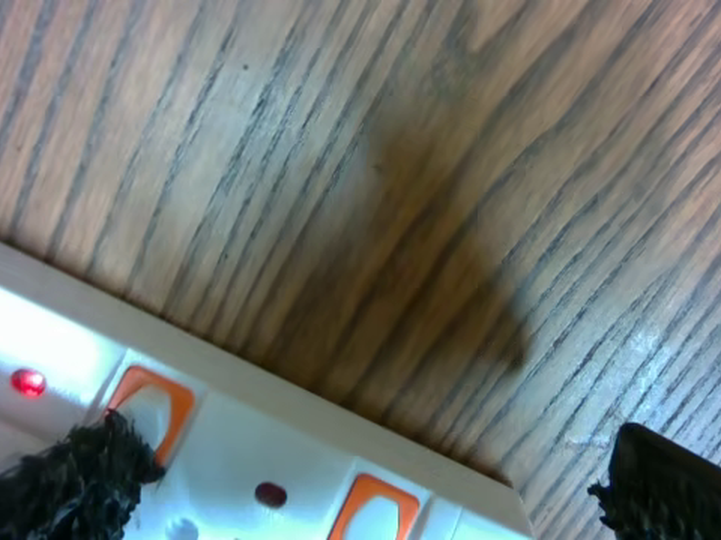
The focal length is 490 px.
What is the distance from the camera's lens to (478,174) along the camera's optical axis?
0.11 metres

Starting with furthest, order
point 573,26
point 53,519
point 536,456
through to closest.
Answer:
point 536,456 → point 573,26 → point 53,519

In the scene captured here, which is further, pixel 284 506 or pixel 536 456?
pixel 536 456

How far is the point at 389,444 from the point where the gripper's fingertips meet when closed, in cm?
2.3

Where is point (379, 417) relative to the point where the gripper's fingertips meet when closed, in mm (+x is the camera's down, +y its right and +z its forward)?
(3, 2, 29)

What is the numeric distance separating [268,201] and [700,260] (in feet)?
0.33

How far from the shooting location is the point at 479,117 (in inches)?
4.16

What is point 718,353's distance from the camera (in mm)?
115

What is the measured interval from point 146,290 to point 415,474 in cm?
7.7

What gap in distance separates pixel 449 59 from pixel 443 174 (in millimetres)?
24

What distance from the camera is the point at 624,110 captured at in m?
0.10

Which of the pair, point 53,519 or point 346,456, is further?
point 346,456

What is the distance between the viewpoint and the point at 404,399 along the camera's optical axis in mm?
123

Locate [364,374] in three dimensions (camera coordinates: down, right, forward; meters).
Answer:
(0.026, 0.001, 0.122)

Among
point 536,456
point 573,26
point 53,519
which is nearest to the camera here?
point 53,519

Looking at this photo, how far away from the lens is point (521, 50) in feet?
0.33

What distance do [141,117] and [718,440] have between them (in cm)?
16.1

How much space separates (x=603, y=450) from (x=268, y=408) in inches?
3.38

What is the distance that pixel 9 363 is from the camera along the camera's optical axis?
100mm

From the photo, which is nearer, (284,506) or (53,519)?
(53,519)

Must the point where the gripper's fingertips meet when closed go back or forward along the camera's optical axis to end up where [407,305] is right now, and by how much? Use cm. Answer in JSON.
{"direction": "forward", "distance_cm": 2.2}

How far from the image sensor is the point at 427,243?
0.11 metres

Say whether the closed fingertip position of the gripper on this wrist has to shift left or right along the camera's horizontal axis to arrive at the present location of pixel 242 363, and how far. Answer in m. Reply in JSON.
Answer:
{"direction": "left", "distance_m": 0.031}

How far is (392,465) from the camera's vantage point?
0.357 feet

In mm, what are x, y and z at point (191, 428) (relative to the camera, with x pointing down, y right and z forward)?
(33, -35, 103)

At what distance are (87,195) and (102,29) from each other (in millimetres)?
37

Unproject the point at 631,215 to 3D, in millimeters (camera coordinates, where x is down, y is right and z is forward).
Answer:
(-13, 62, 108)
